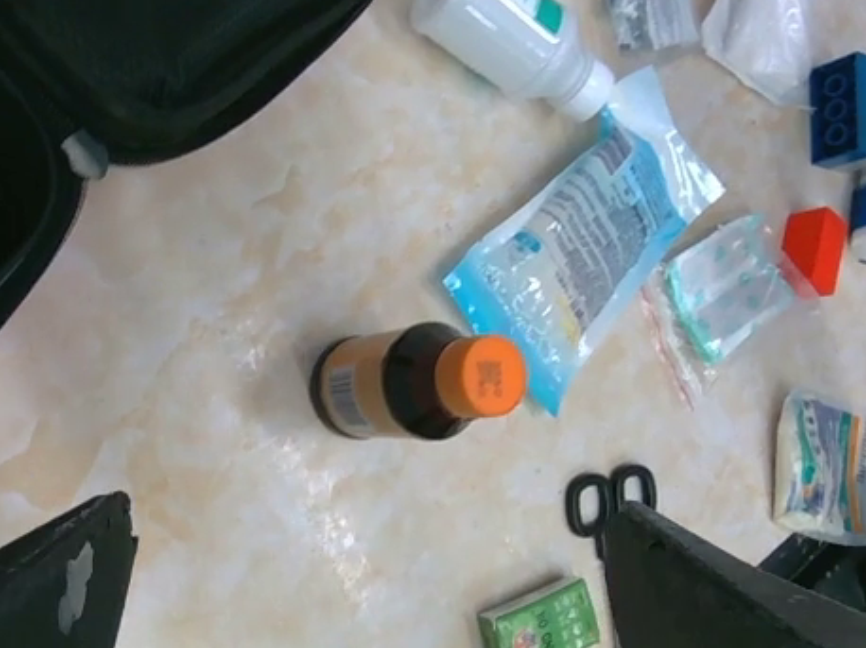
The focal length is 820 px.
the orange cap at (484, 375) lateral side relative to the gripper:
right
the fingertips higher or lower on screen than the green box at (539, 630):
higher
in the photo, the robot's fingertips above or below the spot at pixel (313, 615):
above
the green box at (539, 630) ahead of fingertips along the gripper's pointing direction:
9.3 cm
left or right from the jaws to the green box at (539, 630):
right
